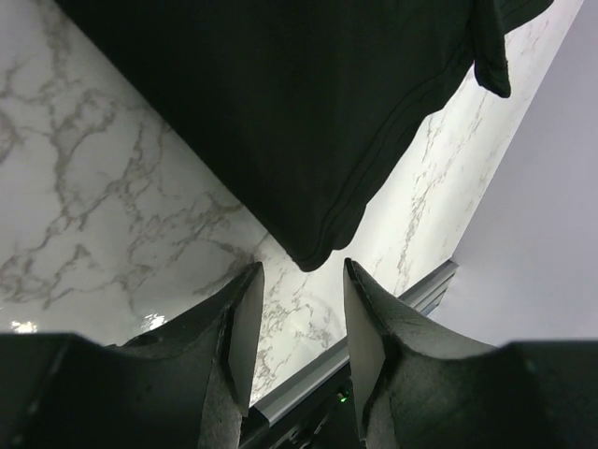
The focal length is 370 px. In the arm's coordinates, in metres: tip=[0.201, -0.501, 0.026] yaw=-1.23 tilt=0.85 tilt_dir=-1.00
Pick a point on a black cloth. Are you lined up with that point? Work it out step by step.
Black cloth: pixel (302, 98)
Where the gripper would land, going straight down: (285, 261)
Error right in the picture ≈ 0.009 m
Error up in the picture ≈ 0.068 m
Picture right, in the arm's axes = (cos(yaw), sin(yaw)) = (cos(-1.23), sin(-1.23)) = (0.334, -0.942)
Picture up, in the arm's axes = (-sin(yaw), cos(yaw)) = (0.942, 0.334)
Move = error right · picture right + error up · picture up = 0.009 · (0.334, -0.942) + 0.068 · (0.942, 0.334) = (0.067, 0.014) m
New position = tip + move = (0.201, -0.501) + (0.067, 0.014) = (0.268, -0.487) m
Length of the move = √(0.067² + 0.014²) = 0.068 m
Lined up (within 0.02 m)? 0.068 ≥ 0.02, so no
